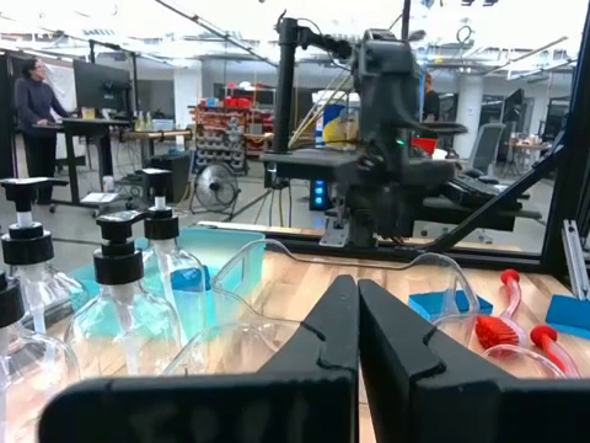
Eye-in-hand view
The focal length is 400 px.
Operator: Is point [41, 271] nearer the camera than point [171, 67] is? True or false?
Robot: true
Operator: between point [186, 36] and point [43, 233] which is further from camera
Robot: Point [186, 36] is more distant.
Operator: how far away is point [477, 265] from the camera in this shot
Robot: It's roughly 0.81 m from the lens.
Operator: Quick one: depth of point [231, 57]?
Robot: 4.67 m, roughly.
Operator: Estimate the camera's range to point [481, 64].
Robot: 4.18 m from the camera.
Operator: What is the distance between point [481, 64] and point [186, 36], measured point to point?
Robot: Best guess: 3.30 m.
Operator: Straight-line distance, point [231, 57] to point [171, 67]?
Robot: Around 0.73 m.
